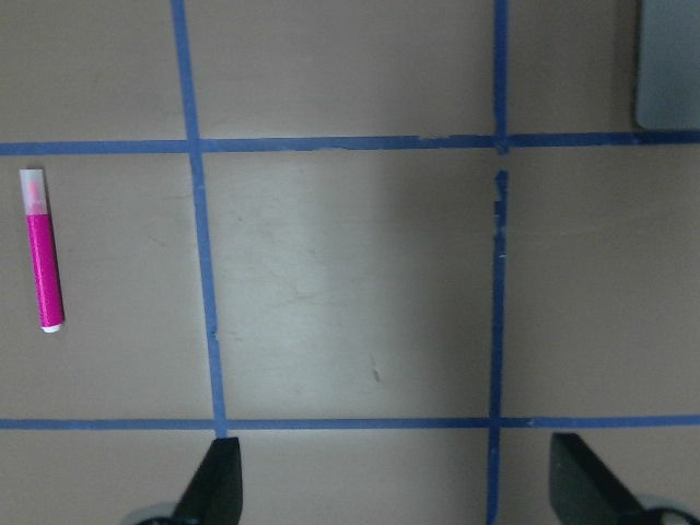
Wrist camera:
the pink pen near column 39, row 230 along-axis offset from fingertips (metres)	0.254
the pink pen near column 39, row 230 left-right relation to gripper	left
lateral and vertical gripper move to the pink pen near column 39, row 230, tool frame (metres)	left by 0.267 and up by 0.057
